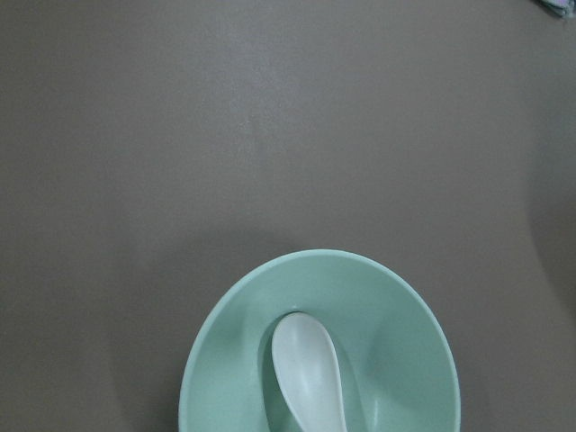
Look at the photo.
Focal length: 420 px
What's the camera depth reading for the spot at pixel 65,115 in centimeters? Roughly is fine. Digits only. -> 24
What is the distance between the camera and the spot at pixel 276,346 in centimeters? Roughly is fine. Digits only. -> 23
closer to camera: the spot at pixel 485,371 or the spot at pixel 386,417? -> spot at pixel 386,417
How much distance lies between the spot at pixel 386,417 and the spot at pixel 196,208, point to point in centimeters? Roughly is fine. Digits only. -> 16
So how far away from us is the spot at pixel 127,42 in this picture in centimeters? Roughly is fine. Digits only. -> 26
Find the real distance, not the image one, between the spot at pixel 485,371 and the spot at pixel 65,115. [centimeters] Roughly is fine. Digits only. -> 31
